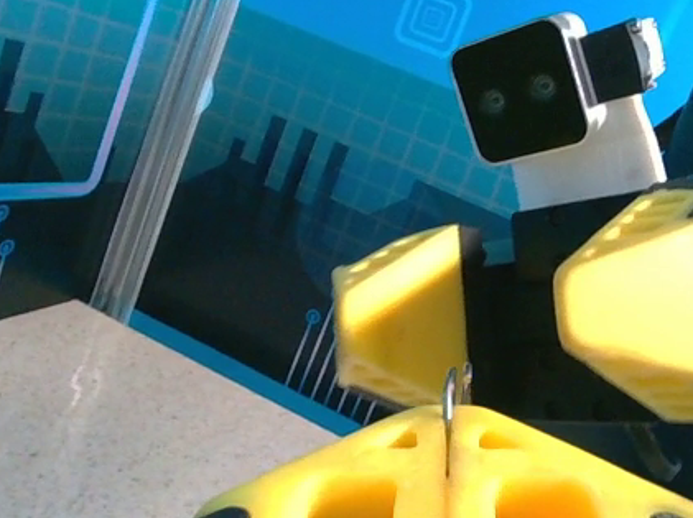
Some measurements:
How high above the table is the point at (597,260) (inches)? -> 14.2 in
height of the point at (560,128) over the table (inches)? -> 15.1 in
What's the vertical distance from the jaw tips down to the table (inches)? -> 13.0 in
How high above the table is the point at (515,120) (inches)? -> 15.0 in
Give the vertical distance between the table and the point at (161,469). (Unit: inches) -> 0.0 in
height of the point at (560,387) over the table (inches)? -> 12.3 in
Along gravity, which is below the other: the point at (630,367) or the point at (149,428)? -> the point at (149,428)
